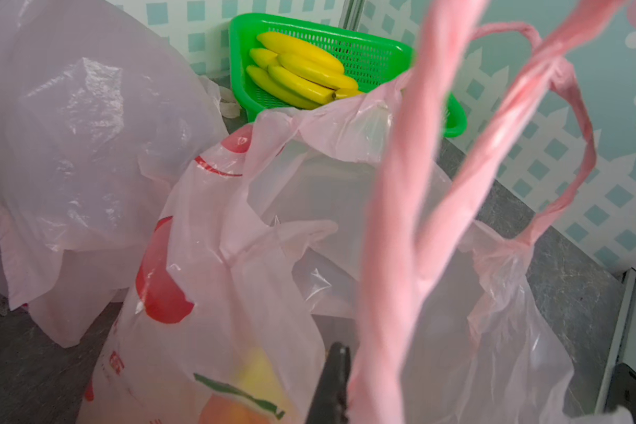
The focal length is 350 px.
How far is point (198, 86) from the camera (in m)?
0.310
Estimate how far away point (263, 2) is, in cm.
65.4
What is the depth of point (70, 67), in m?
0.235
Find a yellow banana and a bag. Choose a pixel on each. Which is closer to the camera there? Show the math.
Yellow banana: pixel (276, 41), depth ~ 58.4 cm
Bag: pixel (92, 108), depth ~ 24.0 cm
Compare the depths: 24.0 < 58.4
Closer to the camera: bag
